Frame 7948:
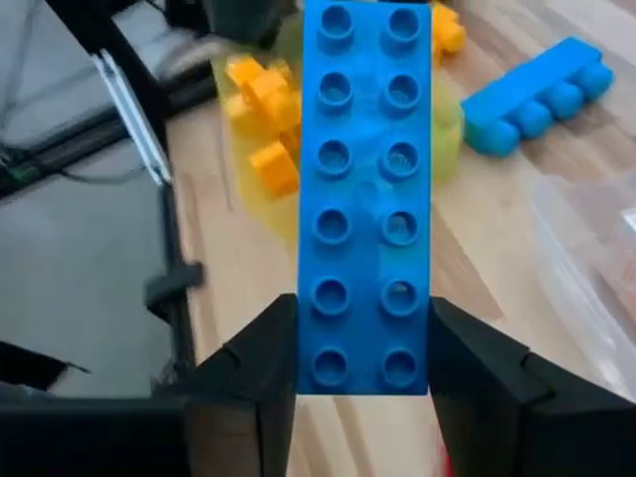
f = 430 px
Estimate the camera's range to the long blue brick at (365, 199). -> 3.8 inches, roughly.
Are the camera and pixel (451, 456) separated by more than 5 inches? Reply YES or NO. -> NO
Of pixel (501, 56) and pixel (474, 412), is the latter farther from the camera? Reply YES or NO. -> NO
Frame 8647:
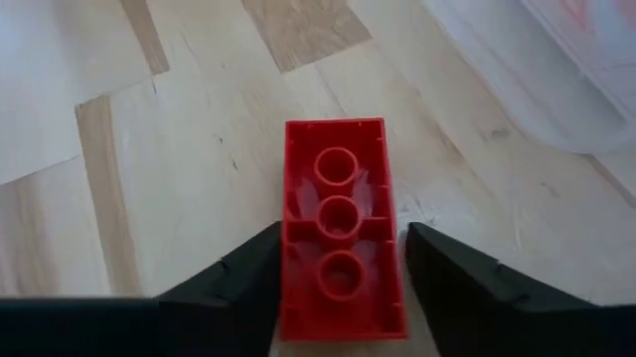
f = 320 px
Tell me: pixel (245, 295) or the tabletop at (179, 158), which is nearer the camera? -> Pixel (245, 295), by the look of it.
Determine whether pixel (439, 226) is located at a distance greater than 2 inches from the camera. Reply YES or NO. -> YES
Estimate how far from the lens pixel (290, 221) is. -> It's 3.5 inches away.
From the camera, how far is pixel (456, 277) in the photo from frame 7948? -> Roughly 12.8 inches.
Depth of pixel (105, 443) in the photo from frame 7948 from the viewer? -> Somewhere near 1.4 inches.
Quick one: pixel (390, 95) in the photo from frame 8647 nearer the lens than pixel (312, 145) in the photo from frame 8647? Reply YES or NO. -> NO
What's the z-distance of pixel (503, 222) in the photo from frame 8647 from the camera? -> About 4.1 inches from the camera.
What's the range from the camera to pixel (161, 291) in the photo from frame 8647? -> 3.9 inches from the camera.
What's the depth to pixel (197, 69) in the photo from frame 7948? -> The camera is 22.6 inches from pixel (197, 69) in the photo from frame 7948.
